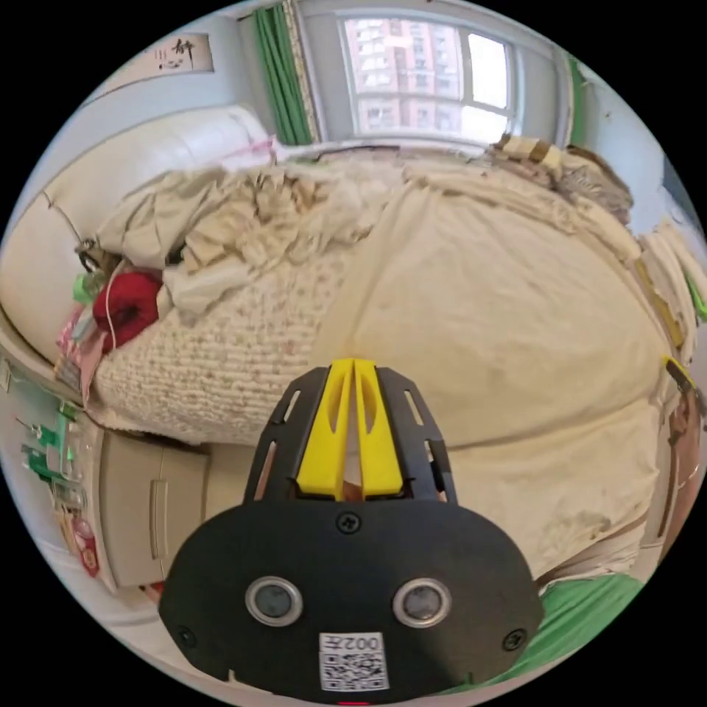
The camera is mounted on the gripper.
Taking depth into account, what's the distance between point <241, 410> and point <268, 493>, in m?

roughly 0.183m

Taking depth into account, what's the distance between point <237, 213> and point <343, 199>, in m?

roughly 0.170m

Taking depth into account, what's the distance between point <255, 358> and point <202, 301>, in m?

roughly 0.108m

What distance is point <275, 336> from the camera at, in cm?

roughly 20.6cm

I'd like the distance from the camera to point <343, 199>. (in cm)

roughly 21.5cm

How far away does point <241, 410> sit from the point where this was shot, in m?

roughly 0.209m

